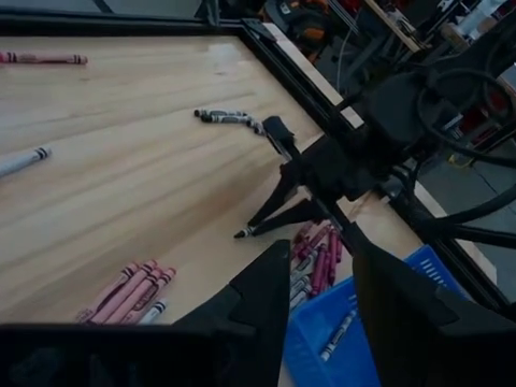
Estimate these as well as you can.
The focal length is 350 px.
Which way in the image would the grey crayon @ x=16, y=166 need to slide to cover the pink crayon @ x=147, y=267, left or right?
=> right
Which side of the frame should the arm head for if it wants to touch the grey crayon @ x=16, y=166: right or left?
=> left
